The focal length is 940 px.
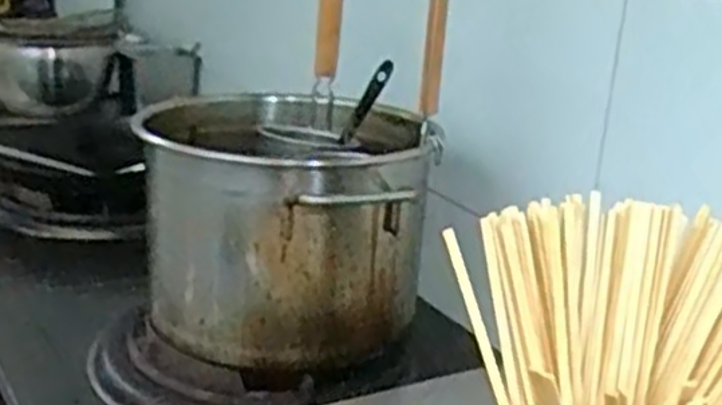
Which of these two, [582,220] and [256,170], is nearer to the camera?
[582,220]

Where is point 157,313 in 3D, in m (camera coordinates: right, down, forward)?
(-0.207, 0.112, 0.968)

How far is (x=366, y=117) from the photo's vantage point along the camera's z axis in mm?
1001

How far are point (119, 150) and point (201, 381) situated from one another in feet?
2.886

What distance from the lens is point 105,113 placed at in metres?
1.682

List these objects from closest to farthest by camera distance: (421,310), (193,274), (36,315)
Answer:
(193,274)
(421,310)
(36,315)

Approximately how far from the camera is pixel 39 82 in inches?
62.22

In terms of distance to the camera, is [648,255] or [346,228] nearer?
[648,255]

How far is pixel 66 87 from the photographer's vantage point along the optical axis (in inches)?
63.89

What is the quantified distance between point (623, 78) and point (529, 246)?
48.1cm

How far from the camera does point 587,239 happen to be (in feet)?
1.559

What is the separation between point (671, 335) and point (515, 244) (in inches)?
3.69

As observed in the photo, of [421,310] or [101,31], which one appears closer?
[421,310]

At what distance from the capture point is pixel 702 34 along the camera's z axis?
834mm

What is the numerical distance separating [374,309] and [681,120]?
350 millimetres

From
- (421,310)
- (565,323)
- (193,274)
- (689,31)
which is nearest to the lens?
(565,323)

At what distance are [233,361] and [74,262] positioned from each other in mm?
448

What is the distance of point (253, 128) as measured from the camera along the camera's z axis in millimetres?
1064

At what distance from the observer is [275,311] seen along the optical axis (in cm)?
88.8

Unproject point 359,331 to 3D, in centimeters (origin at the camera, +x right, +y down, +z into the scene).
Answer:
(-0.1, 12.6, 92.5)

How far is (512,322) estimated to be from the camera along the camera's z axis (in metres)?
0.450

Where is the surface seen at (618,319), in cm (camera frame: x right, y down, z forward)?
(13.0, 5.9, 47.3)

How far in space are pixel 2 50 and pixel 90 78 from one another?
0.146 meters
